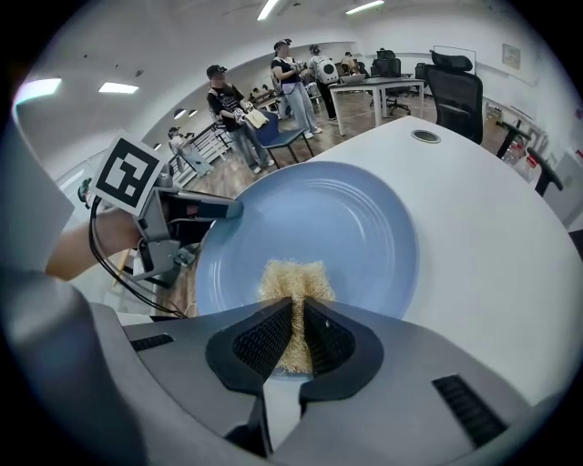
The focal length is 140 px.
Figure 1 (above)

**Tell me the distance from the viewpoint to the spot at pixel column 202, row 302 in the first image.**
144mm

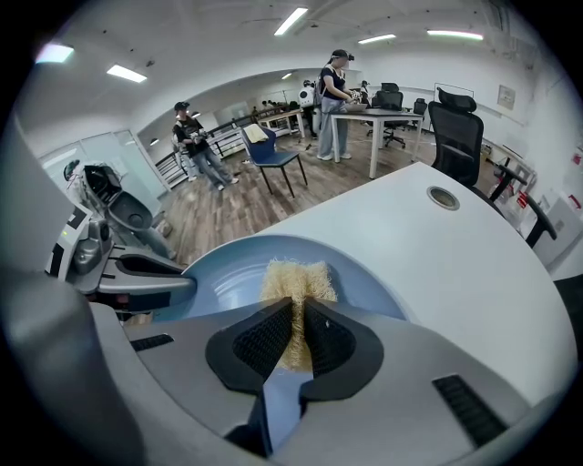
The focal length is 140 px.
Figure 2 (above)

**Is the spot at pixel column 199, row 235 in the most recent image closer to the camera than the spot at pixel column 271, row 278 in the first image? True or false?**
false

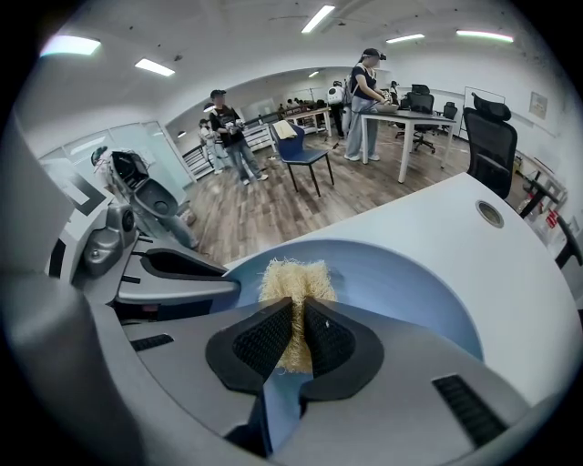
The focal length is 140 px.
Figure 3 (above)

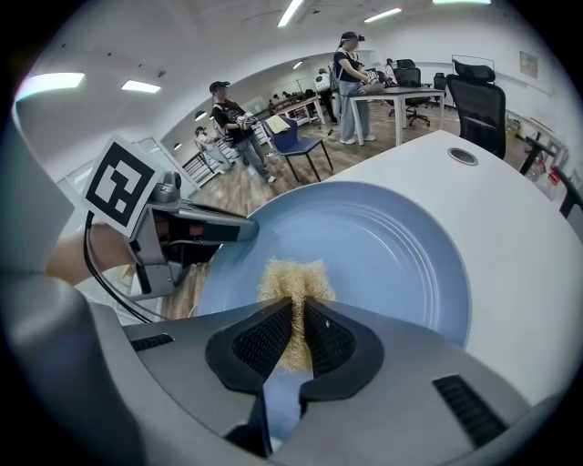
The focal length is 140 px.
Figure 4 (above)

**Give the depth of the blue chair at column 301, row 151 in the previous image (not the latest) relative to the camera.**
1532mm

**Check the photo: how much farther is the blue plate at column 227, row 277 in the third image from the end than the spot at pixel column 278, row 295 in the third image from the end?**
34mm

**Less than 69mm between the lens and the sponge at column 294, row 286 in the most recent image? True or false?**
false

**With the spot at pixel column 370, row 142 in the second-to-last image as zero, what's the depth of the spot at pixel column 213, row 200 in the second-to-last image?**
698mm

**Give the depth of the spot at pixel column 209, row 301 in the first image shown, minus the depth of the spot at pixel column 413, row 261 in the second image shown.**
23mm

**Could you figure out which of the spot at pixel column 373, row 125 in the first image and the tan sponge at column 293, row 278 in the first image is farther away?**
the spot at pixel column 373, row 125 in the first image

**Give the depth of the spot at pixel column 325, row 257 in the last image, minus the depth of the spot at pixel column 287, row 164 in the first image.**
-1691mm

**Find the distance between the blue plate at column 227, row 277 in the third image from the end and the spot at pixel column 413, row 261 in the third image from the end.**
215mm

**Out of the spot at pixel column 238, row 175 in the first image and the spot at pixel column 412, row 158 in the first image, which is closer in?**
the spot at pixel column 412, row 158 in the first image

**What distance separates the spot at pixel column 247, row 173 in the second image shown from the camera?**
2422mm

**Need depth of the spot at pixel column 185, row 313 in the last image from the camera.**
1250mm

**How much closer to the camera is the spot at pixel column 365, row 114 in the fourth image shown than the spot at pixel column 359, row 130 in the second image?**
1691mm

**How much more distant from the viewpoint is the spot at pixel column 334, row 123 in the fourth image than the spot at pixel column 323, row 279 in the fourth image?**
2847mm

